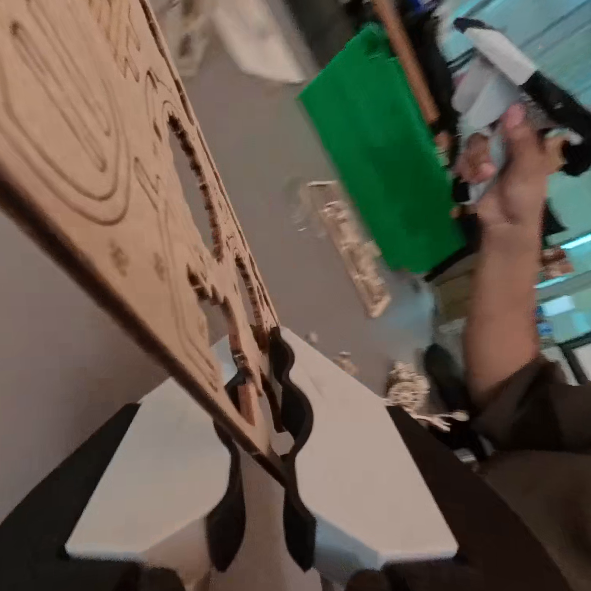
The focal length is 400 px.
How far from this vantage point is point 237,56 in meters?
0.440

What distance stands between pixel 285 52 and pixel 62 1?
0.600 metres

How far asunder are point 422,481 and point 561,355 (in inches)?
40.27

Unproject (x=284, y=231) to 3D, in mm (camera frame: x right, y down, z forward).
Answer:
(-11, -52, 371)

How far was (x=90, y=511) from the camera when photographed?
0.204 feet

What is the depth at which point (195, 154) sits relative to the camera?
10.7cm

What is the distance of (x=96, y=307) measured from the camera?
0.176 meters

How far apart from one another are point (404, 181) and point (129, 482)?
1.811 ft

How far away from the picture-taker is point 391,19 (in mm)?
1599

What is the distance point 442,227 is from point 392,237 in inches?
2.57

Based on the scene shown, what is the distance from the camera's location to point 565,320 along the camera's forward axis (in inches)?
184.79

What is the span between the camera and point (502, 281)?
0.515m

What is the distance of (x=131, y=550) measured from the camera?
0.056 meters

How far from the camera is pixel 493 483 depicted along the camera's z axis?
45.3 centimetres

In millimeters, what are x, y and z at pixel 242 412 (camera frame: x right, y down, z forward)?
(-12, 28, 89)

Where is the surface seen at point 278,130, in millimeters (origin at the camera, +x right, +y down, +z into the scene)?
(-20, -165, 458)
